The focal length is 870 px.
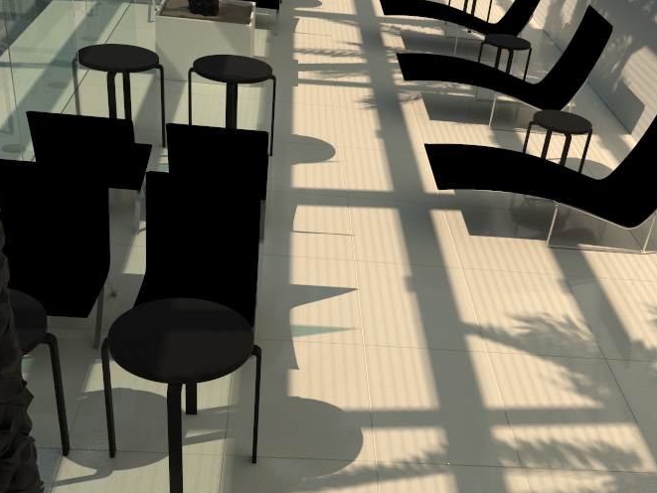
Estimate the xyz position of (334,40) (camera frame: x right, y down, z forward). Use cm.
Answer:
(9, -265, 1188)

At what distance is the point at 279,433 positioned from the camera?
4739 mm

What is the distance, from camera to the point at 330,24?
12559mm

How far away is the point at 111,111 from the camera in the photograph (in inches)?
301

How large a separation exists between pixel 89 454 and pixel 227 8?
267 inches

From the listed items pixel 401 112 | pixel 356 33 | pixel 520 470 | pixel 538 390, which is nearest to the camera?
pixel 520 470

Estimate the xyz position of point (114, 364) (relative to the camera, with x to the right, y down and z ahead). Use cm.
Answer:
(-127, 70, 519)

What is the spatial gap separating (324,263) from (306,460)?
221cm

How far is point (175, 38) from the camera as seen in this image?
9.62 metres

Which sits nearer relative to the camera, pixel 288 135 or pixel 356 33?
pixel 288 135

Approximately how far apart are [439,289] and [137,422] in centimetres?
255

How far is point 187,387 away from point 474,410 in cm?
170

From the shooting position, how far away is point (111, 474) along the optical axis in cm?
435

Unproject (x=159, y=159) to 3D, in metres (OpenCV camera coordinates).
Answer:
(-1.48, -0.74, 7.94)

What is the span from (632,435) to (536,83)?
6.00 m

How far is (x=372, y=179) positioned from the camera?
7.99 m

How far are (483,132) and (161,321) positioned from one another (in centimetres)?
588

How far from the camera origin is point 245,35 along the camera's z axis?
9.62 meters

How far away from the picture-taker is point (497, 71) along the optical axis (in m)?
10.0

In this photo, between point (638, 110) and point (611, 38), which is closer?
point (638, 110)

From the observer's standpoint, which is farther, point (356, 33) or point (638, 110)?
point (356, 33)

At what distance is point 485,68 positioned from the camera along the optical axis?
9958mm

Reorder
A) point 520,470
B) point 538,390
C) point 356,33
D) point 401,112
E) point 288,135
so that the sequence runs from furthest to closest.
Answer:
point 356,33 > point 401,112 > point 288,135 > point 538,390 > point 520,470
